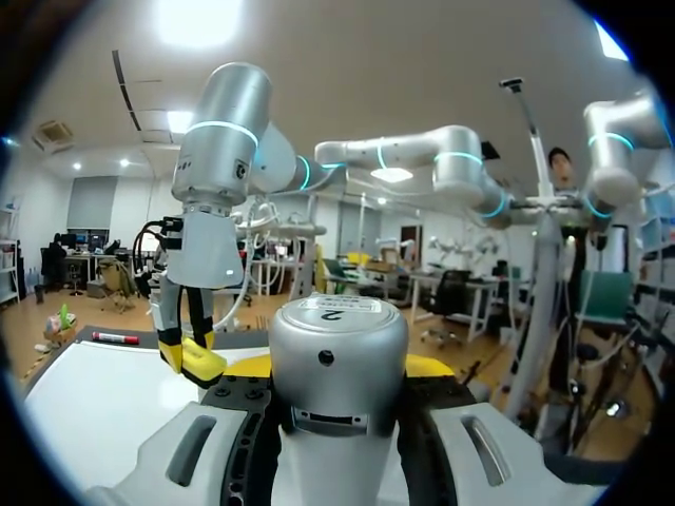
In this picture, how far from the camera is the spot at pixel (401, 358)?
roughly 0.07 m
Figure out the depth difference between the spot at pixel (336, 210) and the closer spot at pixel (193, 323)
roughly 4.62 m
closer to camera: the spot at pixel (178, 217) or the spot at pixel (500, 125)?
the spot at pixel (178, 217)
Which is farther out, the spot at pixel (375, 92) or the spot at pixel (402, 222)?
the spot at pixel (402, 222)
